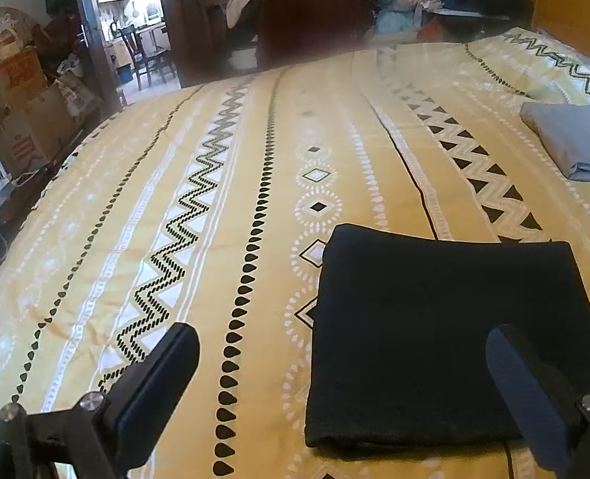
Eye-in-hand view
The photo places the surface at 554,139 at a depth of 55.2 cm.
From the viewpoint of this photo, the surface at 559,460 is 4.8 cm away.
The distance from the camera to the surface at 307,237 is 49.1 cm.
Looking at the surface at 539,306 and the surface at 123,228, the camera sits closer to the surface at 539,306.
